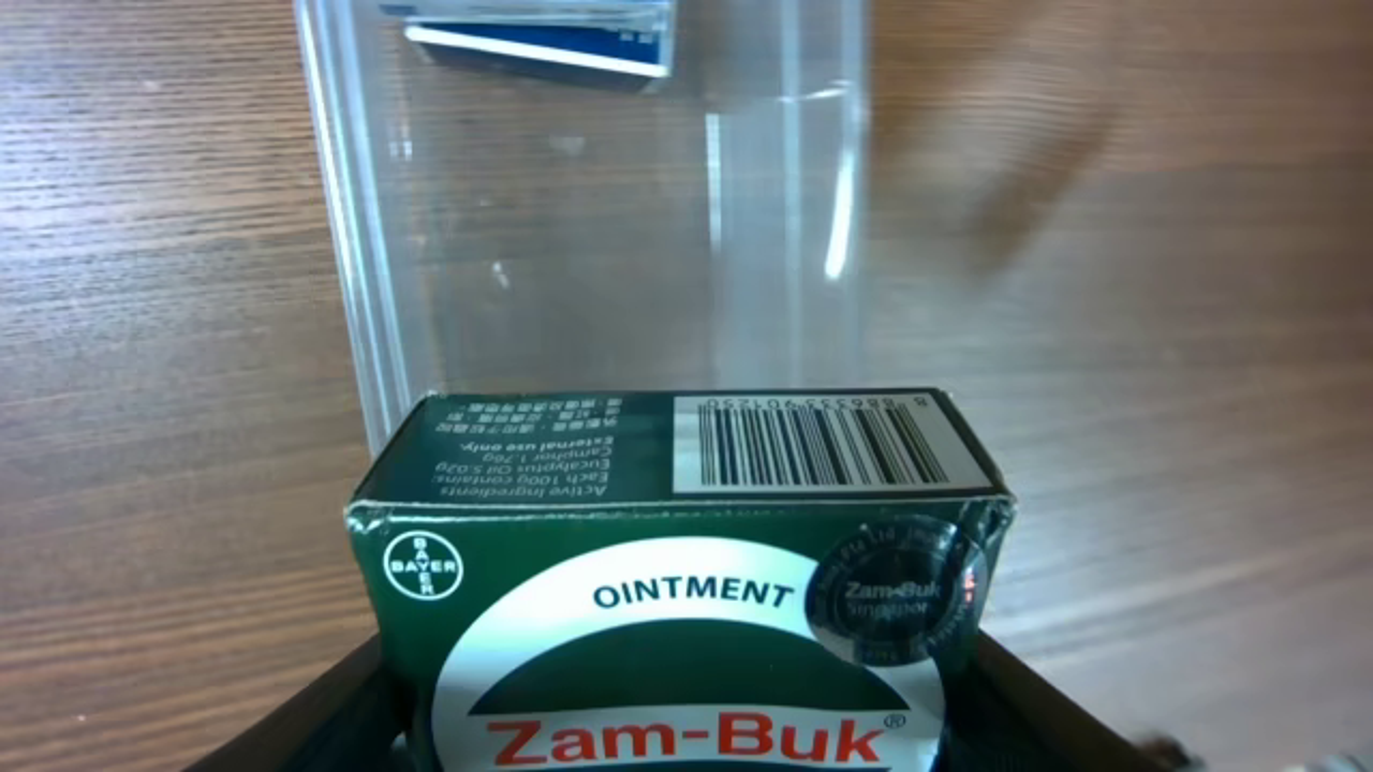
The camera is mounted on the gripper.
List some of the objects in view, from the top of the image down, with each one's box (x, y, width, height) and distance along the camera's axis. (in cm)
1. clear plastic container: [298, 0, 569, 452], 25.8 cm
2. blue and white box: [405, 0, 271, 92], 22.8 cm

